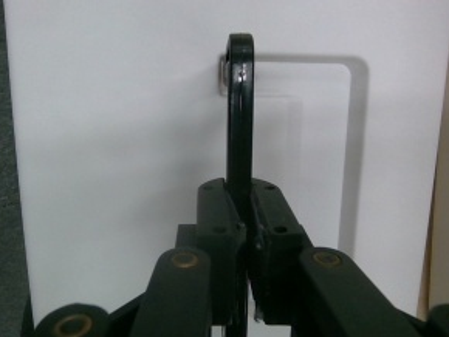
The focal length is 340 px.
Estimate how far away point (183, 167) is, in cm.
17.7
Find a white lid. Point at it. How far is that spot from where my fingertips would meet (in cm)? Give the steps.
Where the fingertips would meet: pixel (234, 204), depth ~ 11.2 cm
White lid: pixel (110, 116), depth ~ 17.0 cm
Forward = object depth - fingertip depth = 17.0 - 11.2 = 5.8 cm
Right of the fingertips ~ -5.7 cm
Down from the fingertips ~ -4.1 cm
Total distance = sqrt(forward**2 + right**2 + down**2) = sqrt(5.8**2 + (-5.7)**2 + (-4.1)**2) = 9.1 cm
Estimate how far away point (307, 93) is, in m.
0.17
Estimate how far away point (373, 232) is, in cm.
18.9
